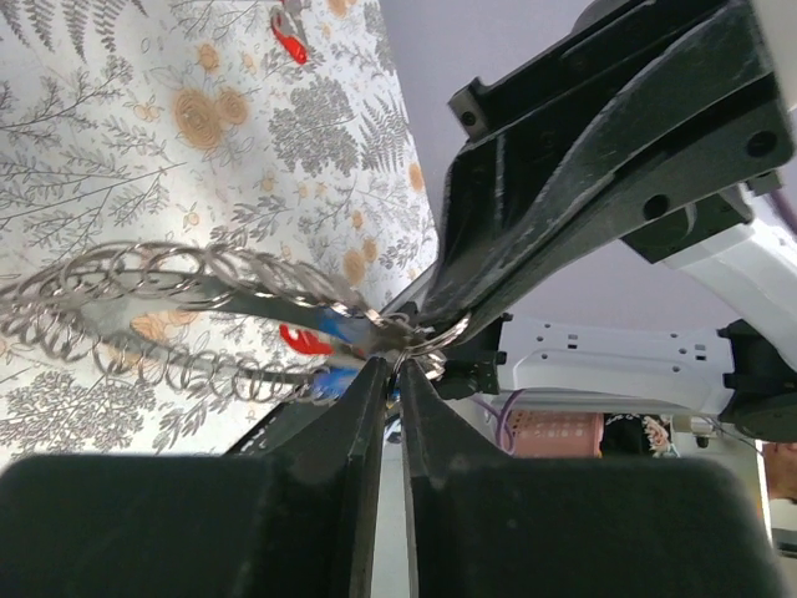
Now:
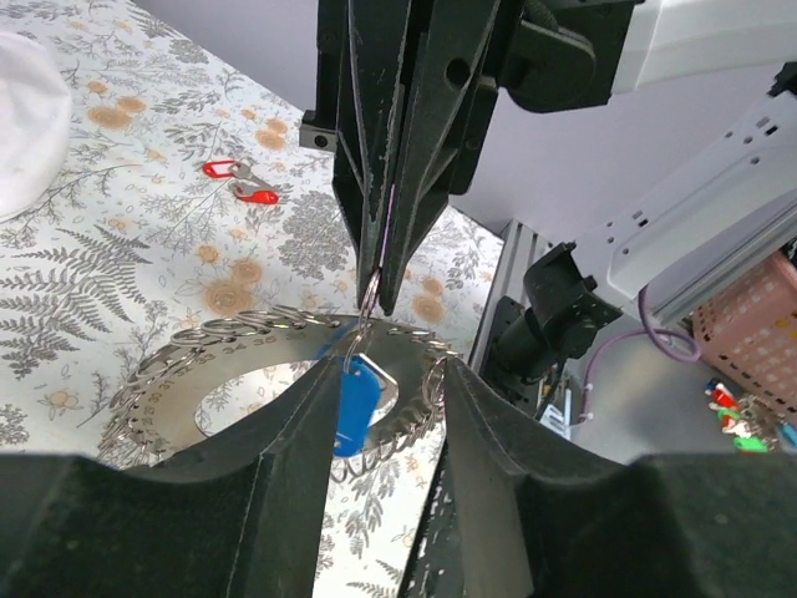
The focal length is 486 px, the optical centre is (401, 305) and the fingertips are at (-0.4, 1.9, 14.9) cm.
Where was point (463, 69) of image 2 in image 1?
[661, 208]
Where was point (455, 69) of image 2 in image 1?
[655, 203]
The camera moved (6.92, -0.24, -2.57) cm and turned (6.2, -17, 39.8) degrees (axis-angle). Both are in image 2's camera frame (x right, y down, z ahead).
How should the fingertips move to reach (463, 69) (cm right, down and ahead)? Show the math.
Same point in image 1: (661, 208)
Lens distortion: small
Without the rotation = (661, 208) rotated by (-6.2, 17, -39.8) degrees = (721, 26)
Parallax in x = 721 - 463 = 258 px
Pixels from centre = 721 - 401 = 320 px
Depth = (focal length * move right - pixels from centre * move ahead) / parallax = (486 * 6.92 - 320 * (-2.57)) / 258 = (3363.12 - (-822.4)) / 258 = 4185.52 / 258 = 16.2 cm
Right of the camera = (x - centre x) * depth / focal length = (463 - 401) * 16.2 / 486 = 2.1 cm
Down from the camera = (y - centre y) * depth / focal length = (69 - 305) * 16.2 / 486 = -7.9 cm
From the fingertips = (right, down, depth) - fingertips = (2.1, -7.9, 16.2) - (-0.4, 1.9, 14.9) = (2.5, -9.8, 1.3) cm
Between the fingers? no
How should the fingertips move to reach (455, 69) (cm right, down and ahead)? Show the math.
Same point in image 1: (655, 203)
Lens distortion: small
Without the rotation = (655, 203) rotated by (-6.2, 17, -39.8) degrees = (711, 28)
Parallax in x = 711 - 455 = 256 px
Pixels from centre = 711 - 401 = 310 px
Depth = (focal length * move right - pixels from centre * move ahead) / parallax = (486 * 6.92 - 310 * (-2.57)) / 256 = (3363.12 - (-796.7)) / 256 = 4159.82 / 256 = 16.2 cm
Right of the camera = (x - centre x) * depth / focal length = (455 - 401) * 16.2 / 486 = 1.8 cm
Down from the camera = (y - centre y) * depth / focal length = (69 - 305) * 16.2 / 486 = -7.9 cm
From the fingertips = (right, down, depth) - fingertips = (1.8, -7.9, 16.2) - (-0.4, 1.9, 14.9) = (2.2, -9.8, 1.3) cm
Between the fingers? no
